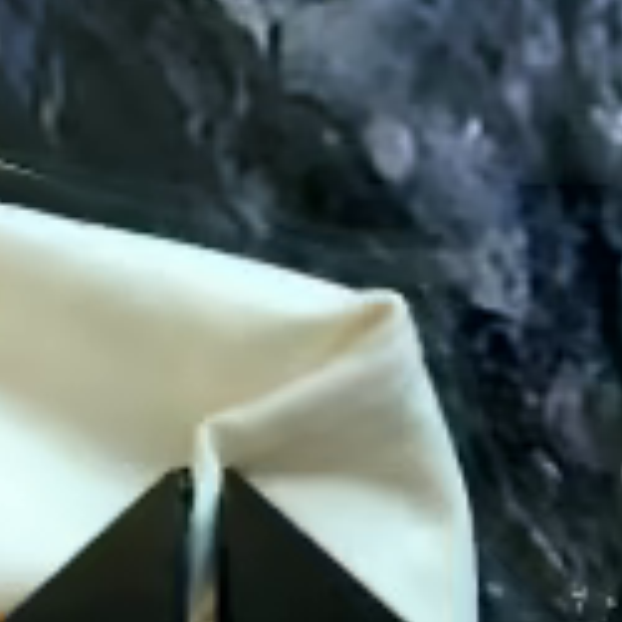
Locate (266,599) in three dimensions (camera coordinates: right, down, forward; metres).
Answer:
(-0.005, 0.031, 0.120)

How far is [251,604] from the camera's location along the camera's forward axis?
0.392ft

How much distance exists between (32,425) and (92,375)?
1.4 cm

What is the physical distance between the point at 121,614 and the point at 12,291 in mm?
62

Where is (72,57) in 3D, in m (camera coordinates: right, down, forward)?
(-0.039, -0.042, 0.187)

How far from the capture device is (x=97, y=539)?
135 mm

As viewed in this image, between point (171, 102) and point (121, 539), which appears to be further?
point (171, 102)

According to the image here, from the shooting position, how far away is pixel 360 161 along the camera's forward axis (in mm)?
182

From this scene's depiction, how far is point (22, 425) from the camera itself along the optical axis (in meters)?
0.169

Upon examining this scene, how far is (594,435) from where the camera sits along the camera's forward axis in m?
0.187

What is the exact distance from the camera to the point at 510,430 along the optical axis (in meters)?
0.190

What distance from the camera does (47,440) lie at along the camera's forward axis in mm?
169

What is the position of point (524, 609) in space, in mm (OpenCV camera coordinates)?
(36, 51, 198)

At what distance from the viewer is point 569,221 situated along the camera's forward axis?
0.178 metres

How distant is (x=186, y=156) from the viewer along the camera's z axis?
18.8cm

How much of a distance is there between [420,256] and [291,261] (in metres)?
0.021

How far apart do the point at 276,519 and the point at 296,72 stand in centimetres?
7.3

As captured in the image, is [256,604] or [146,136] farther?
[146,136]

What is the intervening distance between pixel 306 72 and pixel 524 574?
3.58 inches

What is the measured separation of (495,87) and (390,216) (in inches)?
0.98
